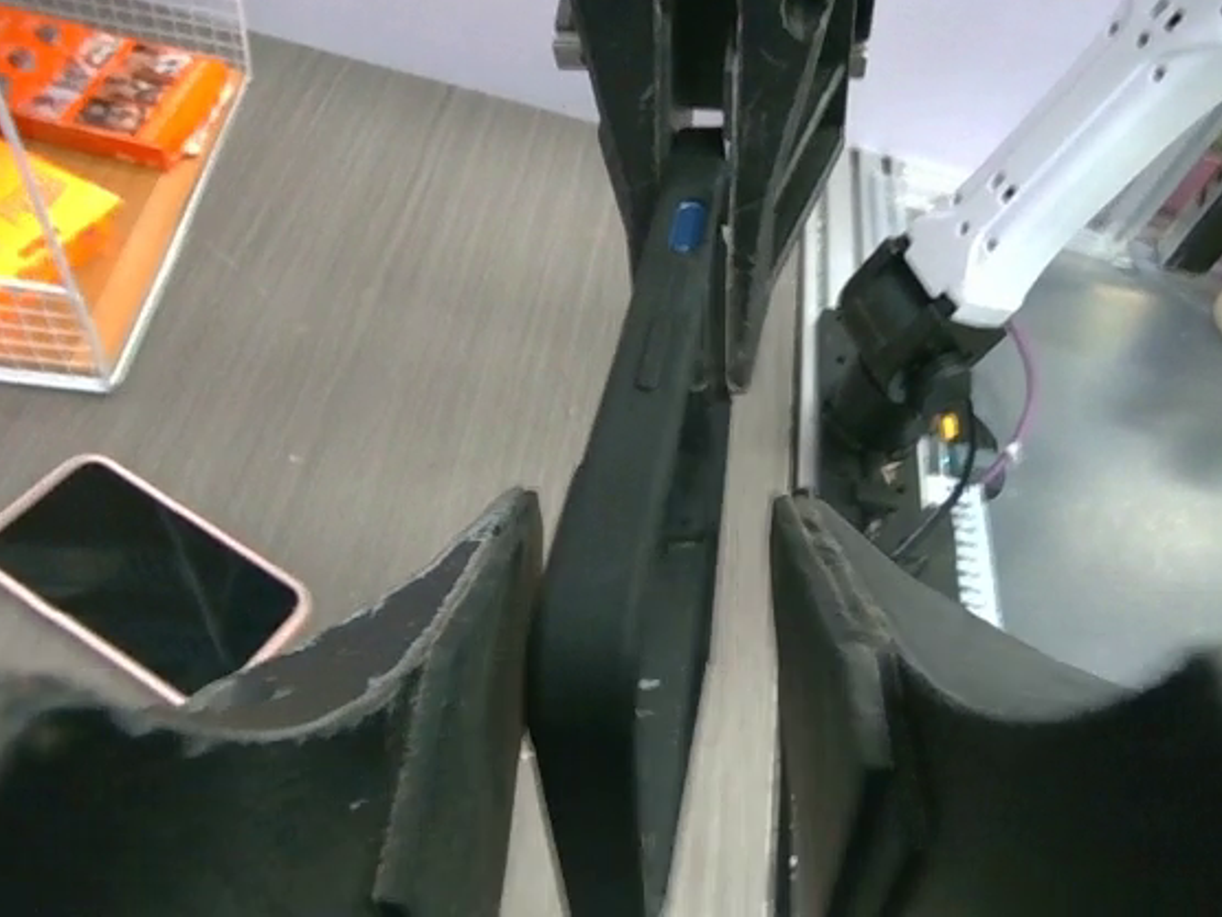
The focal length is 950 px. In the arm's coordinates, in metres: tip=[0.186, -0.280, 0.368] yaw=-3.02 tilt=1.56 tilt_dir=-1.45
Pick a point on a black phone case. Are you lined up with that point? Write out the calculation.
Black phone case: pixel (634, 632)
Going straight down, the gripper lands at: (665, 508)
Offset right in the picture: about -0.006 m
Offset up in the picture: about -0.028 m
Picture right, in the arm's axes = (cos(yaw), sin(yaw)) = (cos(-3.02), sin(-3.02)) = (-0.993, -0.121)
Picture up, in the arm's axes = (-sin(yaw), cos(yaw)) = (0.121, -0.993)
Move = offset right * picture right + offset up * picture up = -0.006 * (-0.993, -0.121) + (-0.028) * (0.121, -0.993) = (0.003, 0.029) m
Target = tip + move = (0.186, -0.280) + (0.003, 0.029) = (0.189, -0.251) m
Length of the move = sqrt(0.003^2 + 0.029^2) = 0.029 m
Lined up (within 0.02 m)? 0.029 >= 0.02, so no
